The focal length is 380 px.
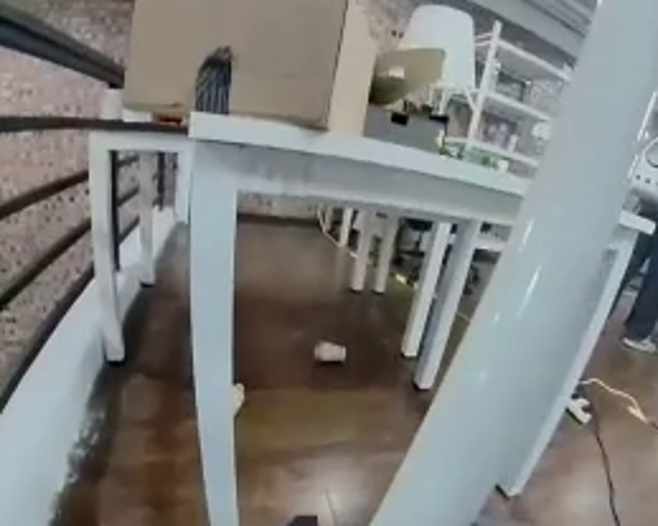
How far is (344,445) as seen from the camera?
988 mm

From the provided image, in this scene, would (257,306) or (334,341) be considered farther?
(257,306)

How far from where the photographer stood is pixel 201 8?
0.39 metres

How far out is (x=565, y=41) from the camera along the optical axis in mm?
3613

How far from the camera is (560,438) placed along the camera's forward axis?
3.611ft

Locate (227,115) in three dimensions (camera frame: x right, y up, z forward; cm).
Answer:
(-10.9, 16.0, 41.1)

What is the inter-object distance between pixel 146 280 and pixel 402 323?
51.73 inches

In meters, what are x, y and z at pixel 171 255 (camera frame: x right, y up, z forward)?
(-0.981, 0.066, 2.360)

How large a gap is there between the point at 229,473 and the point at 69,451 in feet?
1.91

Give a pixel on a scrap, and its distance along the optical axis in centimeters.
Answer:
(331, 354), 139.4 centimeters

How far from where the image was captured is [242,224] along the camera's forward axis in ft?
10.87

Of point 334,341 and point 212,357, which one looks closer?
point 212,357

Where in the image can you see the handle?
[501,283]

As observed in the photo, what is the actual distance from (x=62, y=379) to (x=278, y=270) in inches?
59.58

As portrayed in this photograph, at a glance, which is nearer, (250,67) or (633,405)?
(250,67)

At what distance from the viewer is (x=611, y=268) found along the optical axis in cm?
66.2

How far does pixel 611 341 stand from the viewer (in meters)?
2.11

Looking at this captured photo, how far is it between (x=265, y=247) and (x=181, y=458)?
78.76 inches

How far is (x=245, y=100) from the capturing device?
1.313 ft
